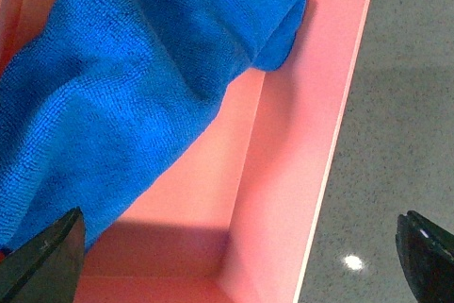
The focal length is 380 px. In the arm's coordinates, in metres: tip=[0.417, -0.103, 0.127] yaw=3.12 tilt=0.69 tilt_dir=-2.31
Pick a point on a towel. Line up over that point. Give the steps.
Towel: pixel (101, 103)
Going straight down, the gripper lands at: (98, 164)
Gap right in the image ≈ -0.004 m
Gap up in the image ≈ 0.037 m
Image right, in the arm's axes = (cos(yaw), sin(yaw)) = (cos(3.12), sin(3.12)) = (-1.000, 0.022)
Image up, in the arm's axes = (-sin(yaw), cos(yaw)) = (-0.022, -1.000)
Move = gap right × image right + gap up × image up = -0.004 × (-1.000, 0.022) + 0.037 × (-0.022, -1.000) = (0.003, -0.037) m
Goal = tip + move = (0.417, -0.103) + (0.003, -0.037) = (0.420, -0.140) m
Length of the move = √(0.003² + (-0.037)²) = 0.037 m
Lined up already (within 0.02 m)? 0.037 ≥ 0.02, so no
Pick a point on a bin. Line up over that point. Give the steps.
Bin: pixel (195, 276)
Going straight down, the gripper lands at: (98, 164)
Gap right in the image ≈ 0.107 m
Gap up in the image ≈ -0.117 m
Image right, in the arm's axes = (cos(yaw), sin(yaw)) = (cos(3.12), sin(3.12)) = (-1.000, 0.022)
Image up, in the arm's axes = (-sin(yaw), cos(yaw)) = (-0.022, -1.000)
Move = gap right × image right + gap up × image up = 0.107 × (-1.000, 0.022) + (-0.117) × (-0.022, -1.000) = (-0.104, 0.119) m
Goal = tip + move = (0.417, -0.103) + (-0.104, 0.119) = (0.313, 0.016) m
Length of the move = √((-0.104)² + 0.119²) = 0.158 m
Lined up already (within 0.02 m)? 0.158 ≥ 0.02, so no
